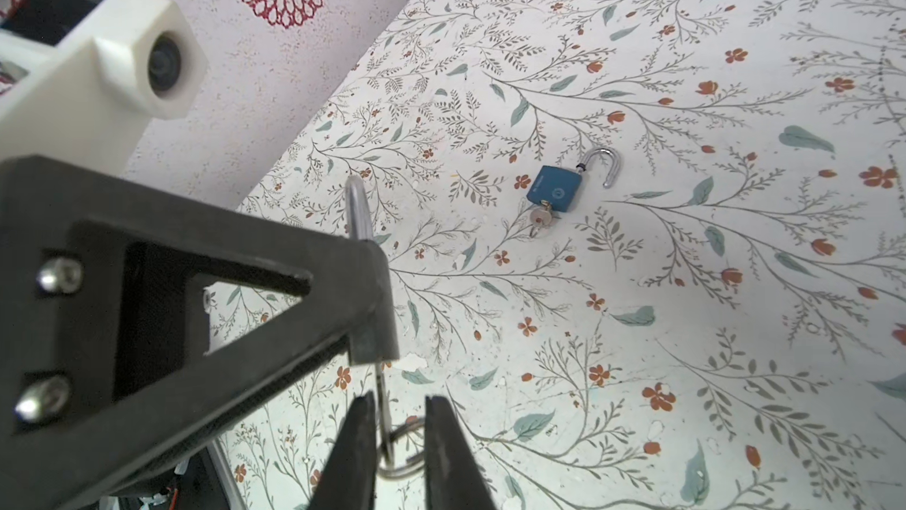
[request] Which direction and how far sideways to align the fingertips with the blue padlock at 556,183?
[reply] 146 millimetres right
[request] distance camera the blue padlock at 556,183
[reply] 354 millimetres
